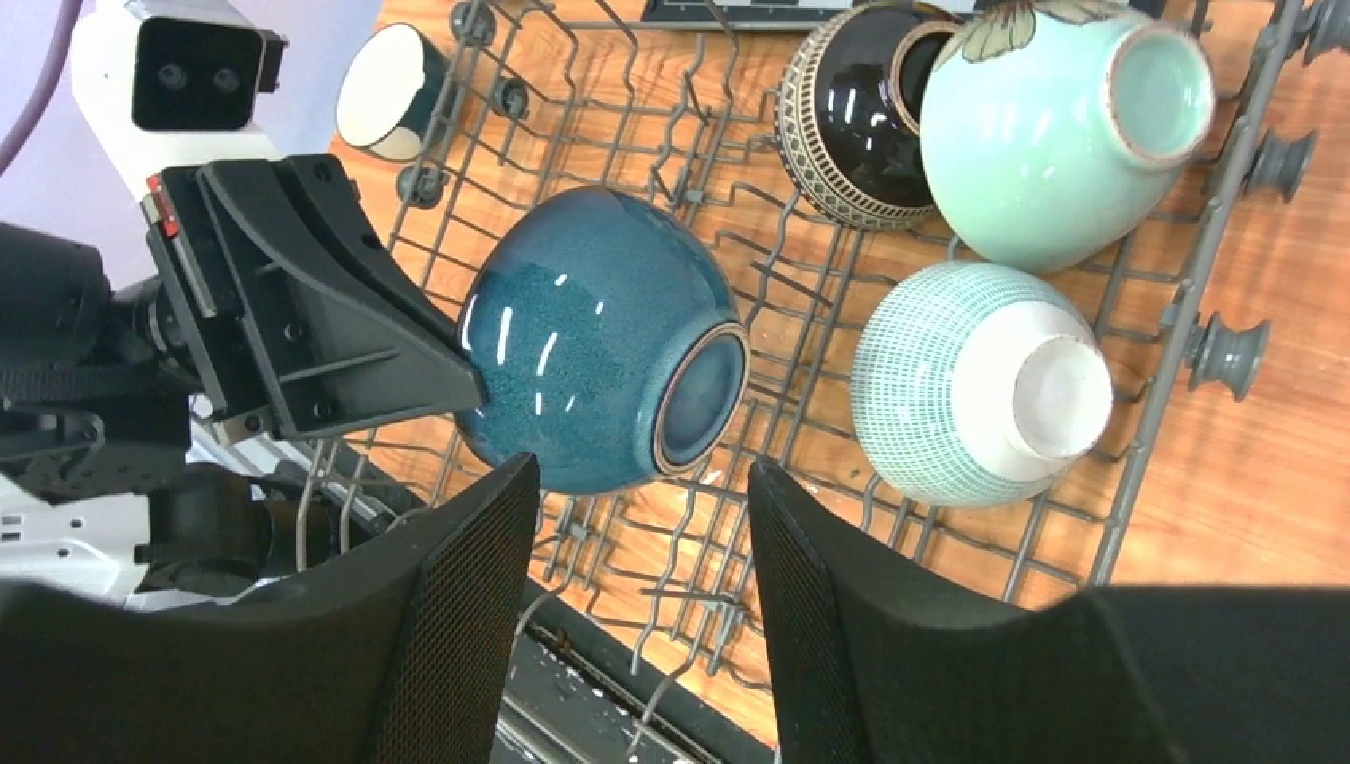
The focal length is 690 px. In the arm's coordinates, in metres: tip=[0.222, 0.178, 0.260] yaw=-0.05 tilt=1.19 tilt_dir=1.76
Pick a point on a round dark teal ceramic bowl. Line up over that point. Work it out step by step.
Round dark teal ceramic bowl: at (602, 333)
Going straight down, the gripper lands at: (900, 522)
Gap right in the image ≈ -0.042 m
Gap up in the image ≈ 0.050 m
Image right, in the arm's axes = (cos(yaw), sin(yaw)) = (cos(-0.05), sin(-0.05)) = (0.999, -0.050)
Image up, in the arm's axes = (-sin(yaw), cos(yaw)) = (0.050, 0.999)
Move = gap right * image right + gap up * image up = -0.042 * (0.999, -0.050) + 0.050 * (0.050, 0.999) = (-0.039, 0.052) m
Target = tip + move = (0.222, 0.178) + (-0.039, 0.052) = (0.183, 0.230) m
Length of the move = sqrt((-0.039)^2 + 0.052^2) = 0.065 m
Lined up before the move (within 0.02 m)? 0.065 >= 0.02, so no
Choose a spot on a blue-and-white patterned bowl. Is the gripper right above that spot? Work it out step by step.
Blue-and-white patterned bowl: at (981, 374)
Going straight down, the gripper lands at: (900, 522)
Gap right in the image ≈ 0.056 m
Gap up in the image ≈ 0.048 m
Image right, in the arm's axes = (cos(yaw), sin(yaw)) = (cos(-0.05), sin(-0.05)) = (0.999, -0.050)
Image up, in the arm's axes = (-sin(yaw), cos(yaw)) = (0.050, 0.999)
Move = gap right * image right + gap up * image up = 0.056 * (0.999, -0.050) + 0.048 * (0.050, 0.999) = (0.058, 0.045) m
Target = tip + move = (0.222, 0.178) + (0.058, 0.045) = (0.280, 0.223) m
Length of the move = sqrt(0.058^2 + 0.045^2) = 0.073 m
Lined up (within 0.02 m)? 0.073 >= 0.02, so no
